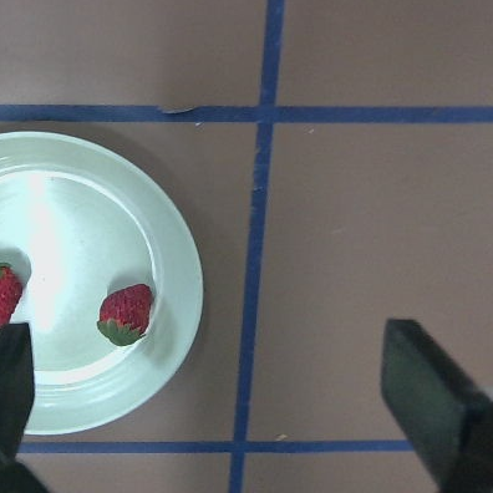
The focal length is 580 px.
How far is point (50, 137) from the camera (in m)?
0.320
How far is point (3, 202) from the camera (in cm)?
34.8
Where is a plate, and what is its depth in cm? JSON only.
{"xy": [47, 203], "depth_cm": 35.0}
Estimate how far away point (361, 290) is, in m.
0.378
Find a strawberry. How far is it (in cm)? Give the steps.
Pixel: (122, 324)
Endpoints: (119, 345), (128, 286)
Size in the image = sqrt((128 - 119)^2 + (345 - 286)^2) = 60 px
True size: about 3.5 cm
Depth = focal length * true size / size in the image = 580 * 3.5 / 60 = 33.8 cm
